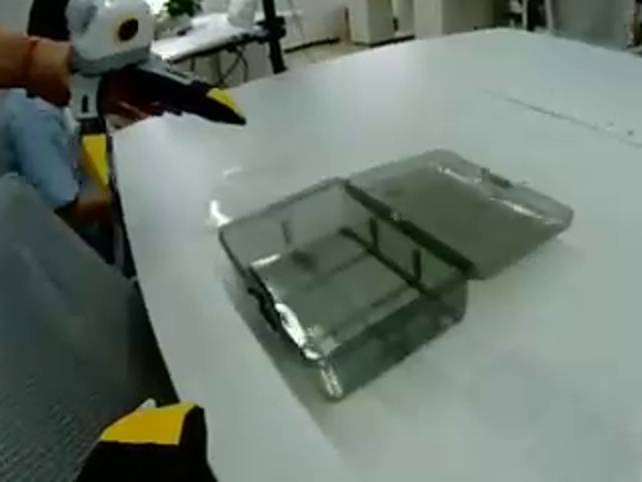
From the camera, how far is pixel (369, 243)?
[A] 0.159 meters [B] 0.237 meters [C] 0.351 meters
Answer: C
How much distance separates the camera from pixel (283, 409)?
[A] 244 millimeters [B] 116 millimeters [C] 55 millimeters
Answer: A
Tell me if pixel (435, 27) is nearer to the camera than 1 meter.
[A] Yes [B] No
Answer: B
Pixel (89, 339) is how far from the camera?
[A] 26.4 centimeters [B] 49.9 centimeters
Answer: A
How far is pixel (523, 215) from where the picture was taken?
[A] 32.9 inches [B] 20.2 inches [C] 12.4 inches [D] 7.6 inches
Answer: C
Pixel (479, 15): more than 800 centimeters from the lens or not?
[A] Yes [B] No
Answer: B
